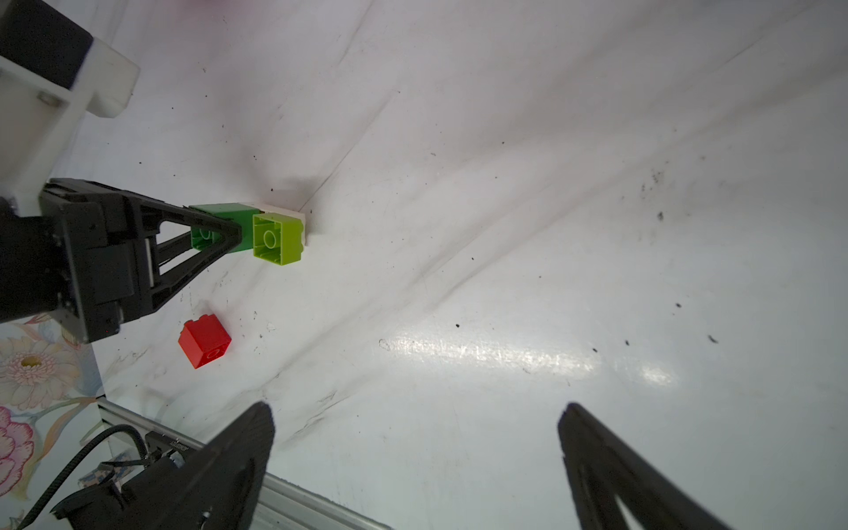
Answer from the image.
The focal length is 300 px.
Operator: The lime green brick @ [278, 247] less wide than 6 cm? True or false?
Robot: true
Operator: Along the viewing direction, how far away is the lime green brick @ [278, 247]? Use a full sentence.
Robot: The lime green brick @ [278, 247] lies at roughly 22.7 cm from the camera.
